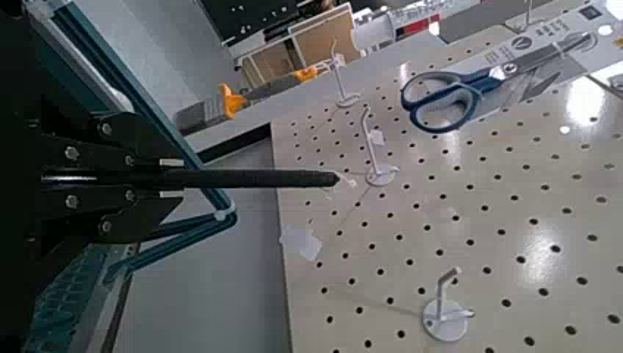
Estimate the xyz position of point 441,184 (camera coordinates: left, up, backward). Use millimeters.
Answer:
(-139, -6, -343)

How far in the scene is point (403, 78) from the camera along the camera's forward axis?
49.1cm

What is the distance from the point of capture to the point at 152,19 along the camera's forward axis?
2840 millimetres

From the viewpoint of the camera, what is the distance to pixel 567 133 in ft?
1.083

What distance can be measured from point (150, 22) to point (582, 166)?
10.826ft

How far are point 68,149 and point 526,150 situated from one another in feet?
1.258

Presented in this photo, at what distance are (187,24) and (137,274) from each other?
158.07 inches

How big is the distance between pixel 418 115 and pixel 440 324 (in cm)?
18.4

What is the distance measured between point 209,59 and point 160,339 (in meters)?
4.059

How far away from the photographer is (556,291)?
24.4 cm

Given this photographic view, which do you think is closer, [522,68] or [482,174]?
[522,68]

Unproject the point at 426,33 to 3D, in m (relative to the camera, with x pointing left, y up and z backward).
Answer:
(-0.213, 0.273, -0.592)

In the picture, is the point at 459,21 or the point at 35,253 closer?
the point at 35,253

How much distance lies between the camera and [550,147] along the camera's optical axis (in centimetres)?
32.6

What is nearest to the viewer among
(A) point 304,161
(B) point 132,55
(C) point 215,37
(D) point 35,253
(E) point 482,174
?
(D) point 35,253

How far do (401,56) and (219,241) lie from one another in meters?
0.432

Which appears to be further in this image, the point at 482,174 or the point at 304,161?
the point at 304,161

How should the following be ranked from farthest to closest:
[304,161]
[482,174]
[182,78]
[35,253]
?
[182,78]
[304,161]
[482,174]
[35,253]

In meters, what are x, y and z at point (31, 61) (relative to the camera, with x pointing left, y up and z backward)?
(0.063, 0.026, -0.070)

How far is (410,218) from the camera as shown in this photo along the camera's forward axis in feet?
1.080

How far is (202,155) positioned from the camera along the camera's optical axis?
57.2 cm

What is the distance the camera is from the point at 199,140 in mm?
594

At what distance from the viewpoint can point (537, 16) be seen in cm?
46.8
